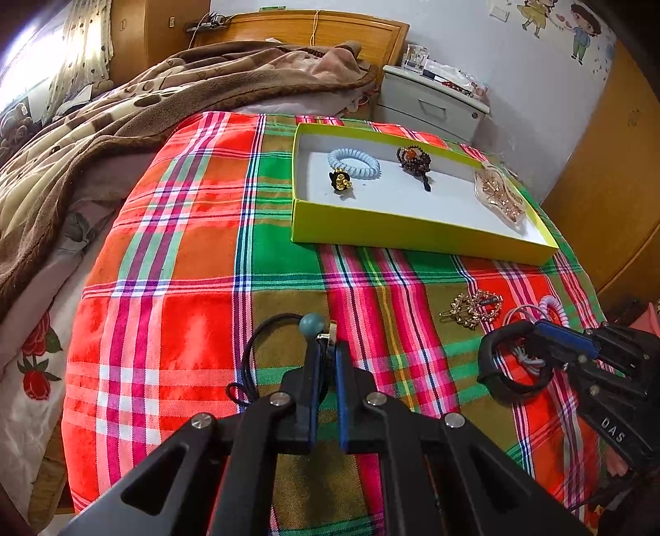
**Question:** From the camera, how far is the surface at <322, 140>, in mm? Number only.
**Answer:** 243

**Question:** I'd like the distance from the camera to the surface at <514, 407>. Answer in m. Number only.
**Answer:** 0.119

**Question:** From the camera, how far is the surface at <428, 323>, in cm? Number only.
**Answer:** 15.0

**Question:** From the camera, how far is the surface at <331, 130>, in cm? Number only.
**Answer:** 23.7

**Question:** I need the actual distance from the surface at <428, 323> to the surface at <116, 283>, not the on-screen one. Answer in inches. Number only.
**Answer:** 8.1

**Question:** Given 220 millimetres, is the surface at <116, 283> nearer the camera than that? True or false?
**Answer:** True.

